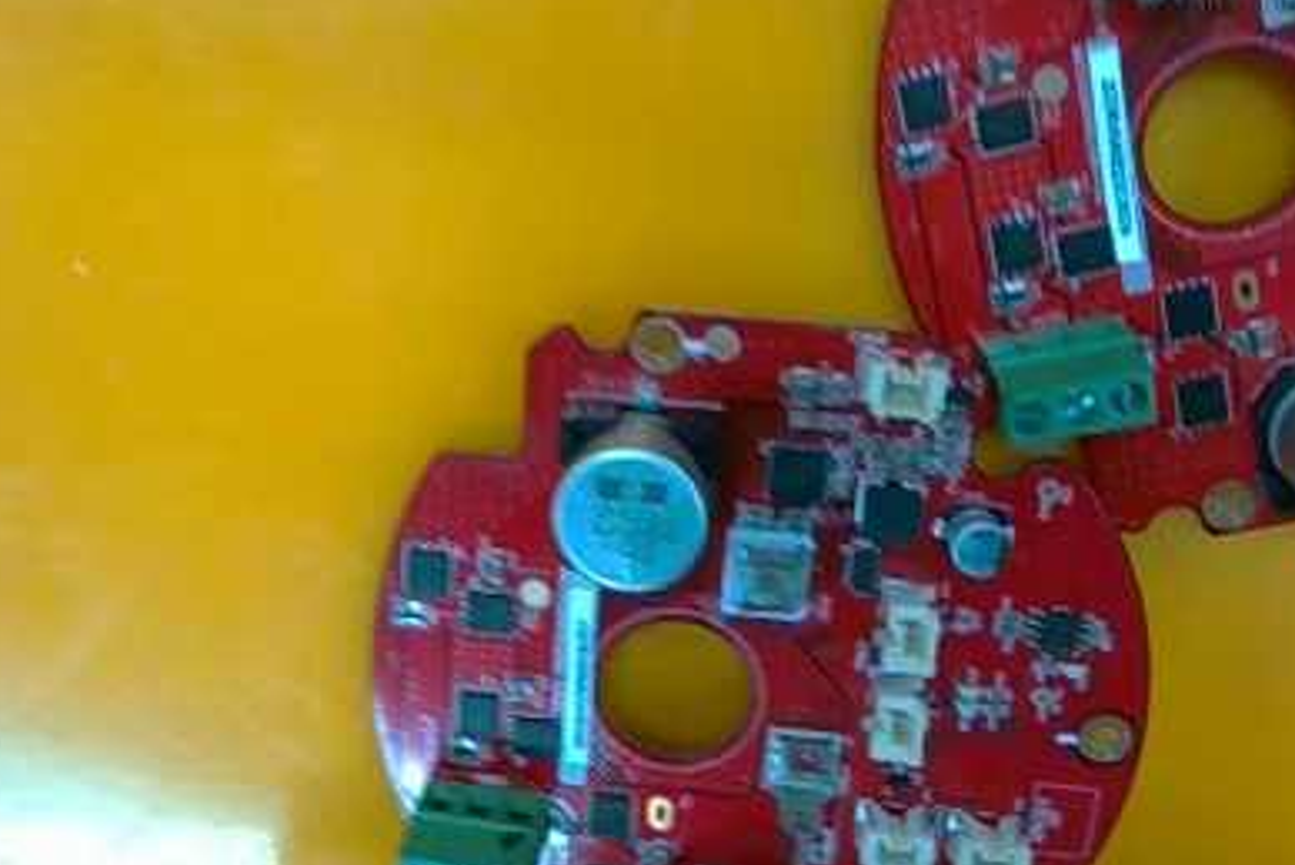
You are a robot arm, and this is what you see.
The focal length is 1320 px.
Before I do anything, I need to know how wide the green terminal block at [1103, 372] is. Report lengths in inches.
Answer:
0.6 in
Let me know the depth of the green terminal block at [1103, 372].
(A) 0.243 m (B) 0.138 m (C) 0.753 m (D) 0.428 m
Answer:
(B) 0.138 m
